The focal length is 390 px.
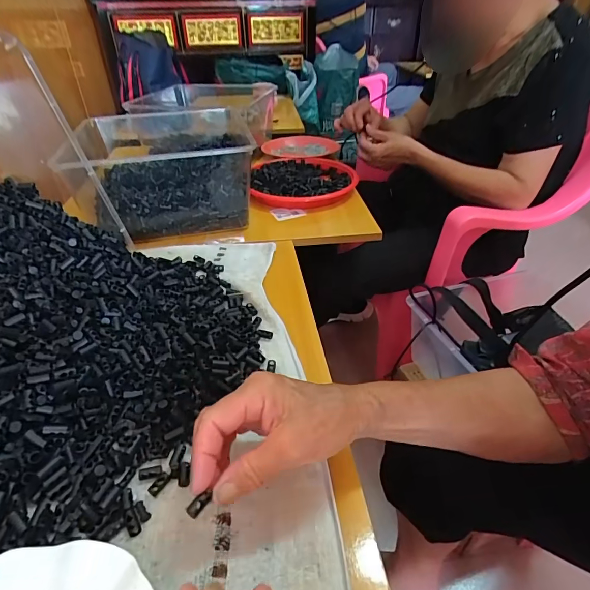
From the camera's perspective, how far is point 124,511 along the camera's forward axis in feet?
0.969

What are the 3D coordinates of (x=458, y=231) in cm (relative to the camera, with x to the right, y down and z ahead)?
(29.9, -11.6, 70.5)

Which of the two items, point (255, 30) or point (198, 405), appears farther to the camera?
point (255, 30)

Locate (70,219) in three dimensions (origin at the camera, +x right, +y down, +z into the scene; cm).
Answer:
(-27.8, -9.3, 47.7)

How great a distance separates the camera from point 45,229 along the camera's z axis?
45.2 centimetres

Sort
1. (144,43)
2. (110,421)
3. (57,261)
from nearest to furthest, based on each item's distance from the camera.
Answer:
(110,421)
(57,261)
(144,43)

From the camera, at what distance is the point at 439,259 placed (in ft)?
2.452

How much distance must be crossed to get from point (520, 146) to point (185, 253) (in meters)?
0.647

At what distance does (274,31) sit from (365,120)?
148.6 cm

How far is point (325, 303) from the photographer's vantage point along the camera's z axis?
0.934 metres

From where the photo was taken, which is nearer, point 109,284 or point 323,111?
point 109,284

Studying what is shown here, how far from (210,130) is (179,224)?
779 millimetres

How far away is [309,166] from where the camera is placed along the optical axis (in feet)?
2.879

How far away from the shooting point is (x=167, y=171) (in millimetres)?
767

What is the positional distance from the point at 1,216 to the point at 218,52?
2.056 meters

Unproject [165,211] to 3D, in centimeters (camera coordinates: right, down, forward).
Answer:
(-20.6, -13.3, 61.4)

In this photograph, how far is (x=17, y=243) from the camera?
1.442 feet

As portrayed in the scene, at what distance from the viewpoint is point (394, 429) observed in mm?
305

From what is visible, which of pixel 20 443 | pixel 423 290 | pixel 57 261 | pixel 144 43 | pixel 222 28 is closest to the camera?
pixel 20 443

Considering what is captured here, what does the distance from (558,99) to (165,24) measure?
1.723 meters

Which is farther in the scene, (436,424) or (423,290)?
(423,290)

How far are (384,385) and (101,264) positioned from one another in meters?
0.348

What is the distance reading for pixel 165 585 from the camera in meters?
0.264
